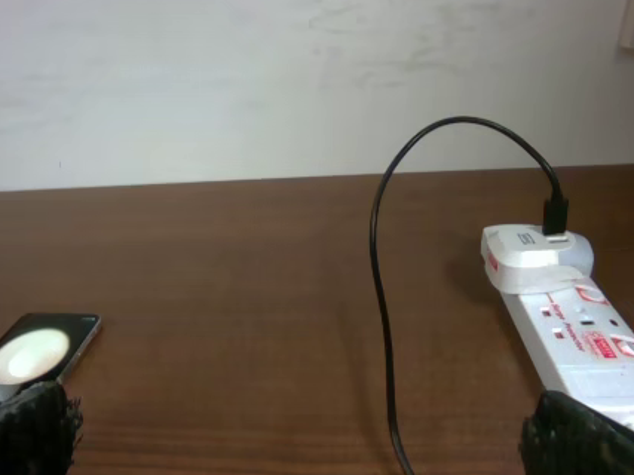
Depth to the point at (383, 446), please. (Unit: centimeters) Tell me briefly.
Around 28.3 cm.

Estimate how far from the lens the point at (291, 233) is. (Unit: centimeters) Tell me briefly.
It's 50.5 cm away.

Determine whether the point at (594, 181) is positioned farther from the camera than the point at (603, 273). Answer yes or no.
Yes

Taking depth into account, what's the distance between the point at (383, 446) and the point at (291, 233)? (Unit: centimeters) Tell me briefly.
~26.3 cm

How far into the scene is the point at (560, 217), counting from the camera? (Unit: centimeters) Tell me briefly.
Approximately 35.4 cm.

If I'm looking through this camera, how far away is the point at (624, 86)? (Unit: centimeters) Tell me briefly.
The camera is 56.9 cm from the point at (624, 86).

